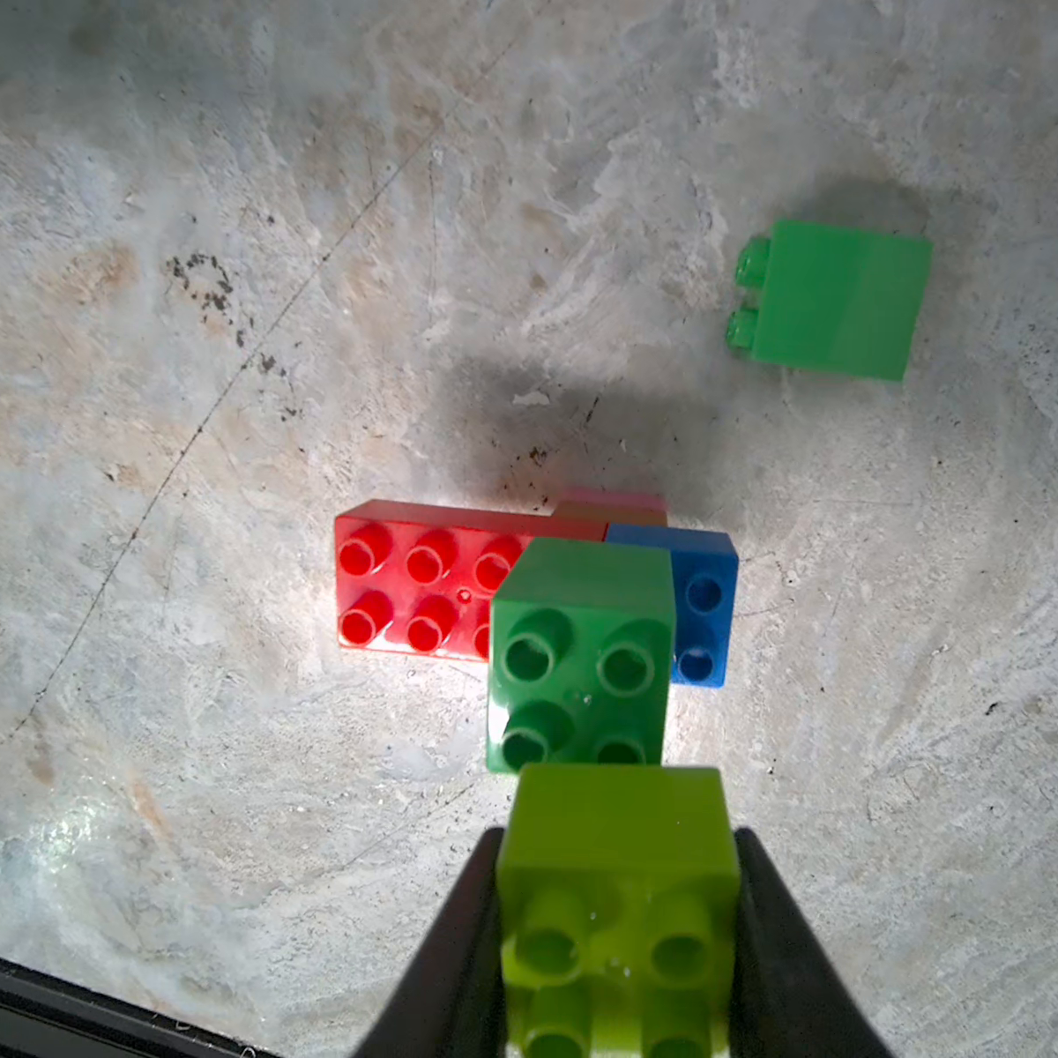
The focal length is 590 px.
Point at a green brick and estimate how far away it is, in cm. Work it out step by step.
Location: (616, 865)
Edge pixels: (500, 910), (734, 910)
Apparent size = 734 − 500 = 234 px
True size ≈ 3.0 cm
Distance from the camera = focal length × true size / apparent size = 590 × 3.0 / 234 = 7.6 cm
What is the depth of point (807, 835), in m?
0.216
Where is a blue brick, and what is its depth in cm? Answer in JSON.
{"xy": [704, 556], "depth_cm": 13.6}
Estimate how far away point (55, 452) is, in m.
0.202
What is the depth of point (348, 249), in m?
0.182
